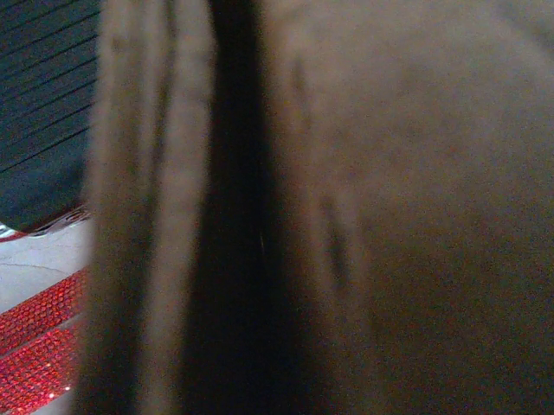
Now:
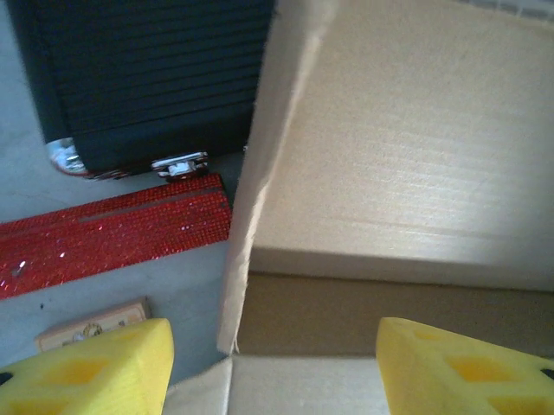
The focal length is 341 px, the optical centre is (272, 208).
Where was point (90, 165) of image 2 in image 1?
[20, 221]
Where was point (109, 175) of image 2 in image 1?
[63, 222]
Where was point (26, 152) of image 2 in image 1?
out of view
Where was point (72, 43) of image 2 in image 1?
out of view
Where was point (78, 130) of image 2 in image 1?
out of view
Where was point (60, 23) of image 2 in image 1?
out of view
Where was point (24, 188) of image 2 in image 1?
out of view
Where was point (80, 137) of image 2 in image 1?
out of view
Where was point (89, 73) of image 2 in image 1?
out of view
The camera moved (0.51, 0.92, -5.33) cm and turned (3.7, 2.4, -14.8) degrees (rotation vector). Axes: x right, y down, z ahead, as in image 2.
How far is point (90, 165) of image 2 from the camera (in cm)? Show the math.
Match in image 1: (20, 221)
Lens distortion: small
Corrected for the turn = (20, 221) rotated by (-3.7, -2.4, 14.8) degrees = (0, 175)
Parallax in x = 0 − 90 = -90 px
Pixels from centre = 0 − 272 = -272 px
Depth = (focal length × move right − pixels from centre × move ahead) / parallax = (341 × 0.51 − (-272) × (-5.33)) / (-90) = (173.91 − 1449.76) / (-90) = -1275.85 / (-90) = 14.2 cm
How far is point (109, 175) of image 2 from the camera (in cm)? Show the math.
Match in image 1: (63, 222)
Lens distortion: small
Corrected for the turn = (63, 222) rotated by (-3.7, -2.4, 14.8) degrees = (44, 187)
Parallax in x = 44 − 109 = -65 px
Pixels from centre = 44 − 272 = -228 px
Depth = (focal length × move right − pixels from centre × move ahead) / parallax = (341 × 0.51 − (-228) × (-5.33)) / (-65) = (173.91 − 1215.24) / (-65) = -1041.33 / (-65) = 16.0 cm
